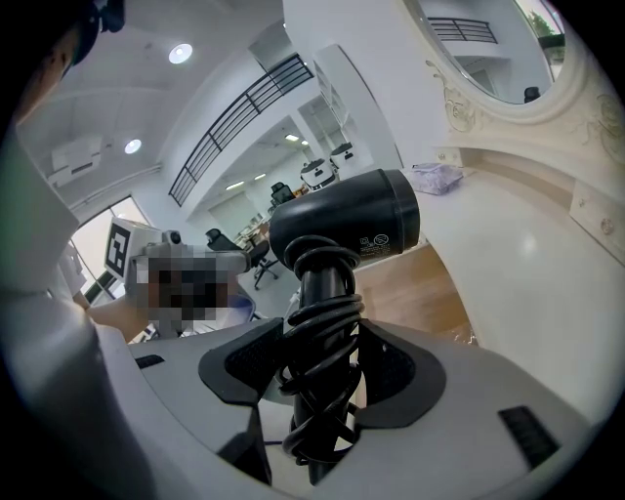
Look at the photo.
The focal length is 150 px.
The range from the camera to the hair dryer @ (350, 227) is 109 mm.
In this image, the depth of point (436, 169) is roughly 296 mm.
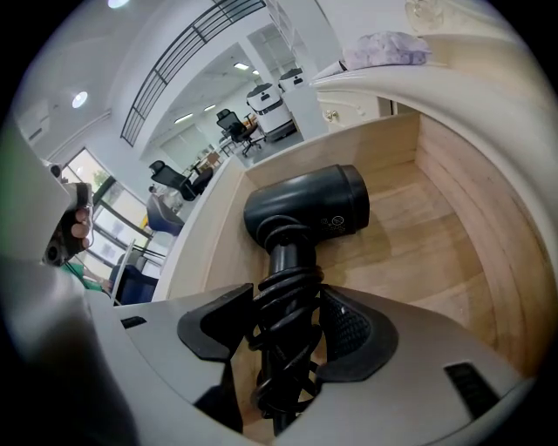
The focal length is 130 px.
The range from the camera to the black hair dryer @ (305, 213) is 113 mm.
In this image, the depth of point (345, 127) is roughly 129 mm.
